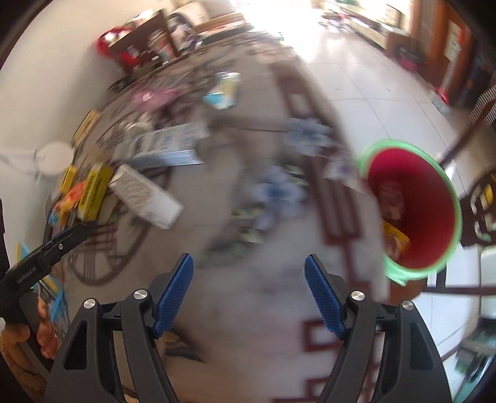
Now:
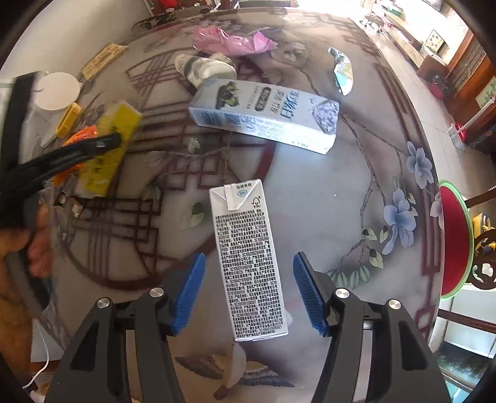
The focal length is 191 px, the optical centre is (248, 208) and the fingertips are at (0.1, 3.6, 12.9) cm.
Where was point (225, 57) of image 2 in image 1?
[148, 115]
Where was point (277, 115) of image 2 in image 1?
[159, 150]
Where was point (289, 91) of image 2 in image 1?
[169, 130]
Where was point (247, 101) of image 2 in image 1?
[147, 147]
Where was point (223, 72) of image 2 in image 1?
[140, 130]
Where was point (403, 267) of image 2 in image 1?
[290, 239]
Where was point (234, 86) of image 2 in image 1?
[143, 138]
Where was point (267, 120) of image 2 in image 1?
[155, 155]
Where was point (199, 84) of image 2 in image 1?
[129, 142]
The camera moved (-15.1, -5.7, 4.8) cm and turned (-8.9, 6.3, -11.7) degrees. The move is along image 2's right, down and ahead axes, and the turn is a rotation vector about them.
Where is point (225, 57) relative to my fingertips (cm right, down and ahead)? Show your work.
Match in image 1: (148, 115)
Lens distortion: too large to triangulate
Depth ≈ 20.0 cm
Right of the camera ≈ -3.1 cm
Down from the camera ≈ -20.9 cm
From the fingertips = (right, down, depth) − fingertips = (-3.1, -20.9, 20.0) − (0.1, 3.6, 12.9) = (-3.2, -24.5, 7.1) cm
Would closing now pinch that exact spot? no
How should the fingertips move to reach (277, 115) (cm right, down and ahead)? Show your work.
Match in image 1: (159, 150)
Lens distortion: too large to triangulate
Depth ≈ 15.7 cm
Right of the camera ≈ 2.7 cm
Down from the camera ≈ -8.4 cm
From the fingertips = (right, down, depth) − fingertips = (2.7, -8.4, 15.7) − (0.1, 3.6, 12.9) = (2.6, -12.0, 2.8) cm
Would closing now pinch that exact spot? no
